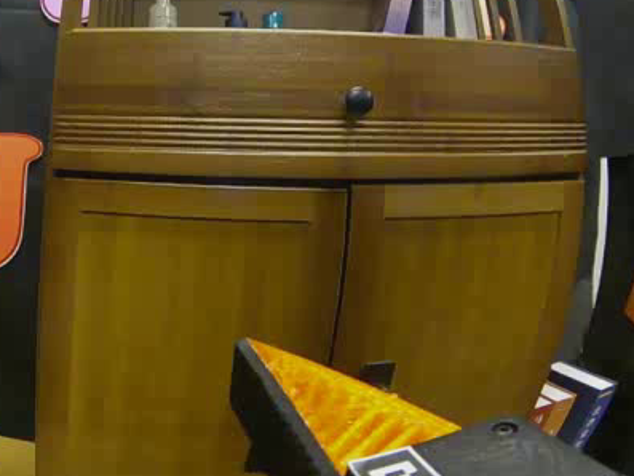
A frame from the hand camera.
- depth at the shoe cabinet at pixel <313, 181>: 430 mm
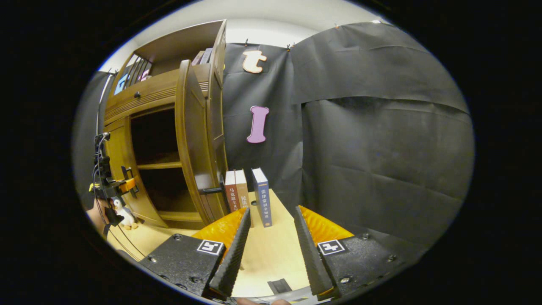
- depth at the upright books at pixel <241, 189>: 500 mm
